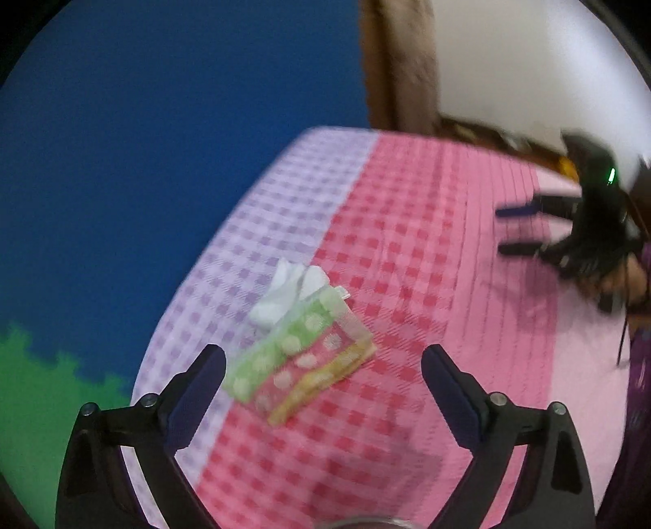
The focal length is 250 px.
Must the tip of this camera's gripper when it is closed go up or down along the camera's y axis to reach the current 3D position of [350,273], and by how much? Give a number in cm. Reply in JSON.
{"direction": "up", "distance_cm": 3.9}

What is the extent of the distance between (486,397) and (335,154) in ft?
1.39

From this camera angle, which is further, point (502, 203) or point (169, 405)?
point (502, 203)

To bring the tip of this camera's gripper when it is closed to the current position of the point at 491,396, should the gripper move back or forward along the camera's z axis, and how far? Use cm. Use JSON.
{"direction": "back", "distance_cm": 6.8}

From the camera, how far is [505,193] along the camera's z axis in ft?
0.94

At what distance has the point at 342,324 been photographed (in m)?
0.19

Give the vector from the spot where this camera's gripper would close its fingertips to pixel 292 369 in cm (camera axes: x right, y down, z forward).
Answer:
(-2.4, 3.6, 5.4)

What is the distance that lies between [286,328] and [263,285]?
0.10 metres

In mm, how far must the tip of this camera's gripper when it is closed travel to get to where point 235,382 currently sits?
99

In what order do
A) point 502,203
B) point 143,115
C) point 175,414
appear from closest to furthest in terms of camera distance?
point 175,414 → point 143,115 → point 502,203

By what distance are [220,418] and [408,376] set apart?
0.620ft

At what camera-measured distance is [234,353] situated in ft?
0.81

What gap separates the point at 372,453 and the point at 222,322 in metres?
0.21

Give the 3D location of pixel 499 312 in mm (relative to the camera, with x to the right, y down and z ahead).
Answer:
(179, 36, 210)

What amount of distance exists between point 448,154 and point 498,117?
1.56m

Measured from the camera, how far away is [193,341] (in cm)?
25.7

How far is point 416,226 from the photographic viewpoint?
28.3cm

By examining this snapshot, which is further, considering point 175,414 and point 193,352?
point 193,352

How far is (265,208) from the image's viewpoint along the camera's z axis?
348mm

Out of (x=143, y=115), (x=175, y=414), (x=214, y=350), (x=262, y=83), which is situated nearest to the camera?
(x=175, y=414)

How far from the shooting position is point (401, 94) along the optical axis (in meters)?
1.03

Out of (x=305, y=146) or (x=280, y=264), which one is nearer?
(x=280, y=264)

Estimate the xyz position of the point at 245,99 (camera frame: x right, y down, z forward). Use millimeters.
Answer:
(-120, -270, 298)

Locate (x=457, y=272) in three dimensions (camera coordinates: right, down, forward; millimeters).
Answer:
(144, -6, 245)

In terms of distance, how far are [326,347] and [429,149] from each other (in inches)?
14.79

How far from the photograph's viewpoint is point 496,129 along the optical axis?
122.8 cm

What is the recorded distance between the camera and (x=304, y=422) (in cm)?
20.0
